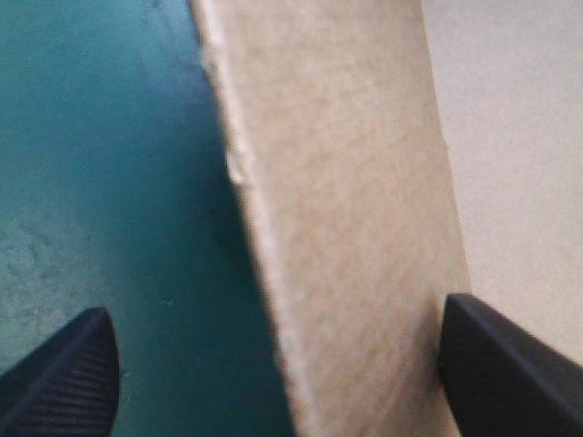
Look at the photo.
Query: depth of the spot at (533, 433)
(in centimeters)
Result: It's about 8.5 cm away.
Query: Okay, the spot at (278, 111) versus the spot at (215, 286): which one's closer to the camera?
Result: The spot at (278, 111), I think.
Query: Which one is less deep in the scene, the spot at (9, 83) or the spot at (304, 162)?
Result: The closer one is the spot at (304, 162).
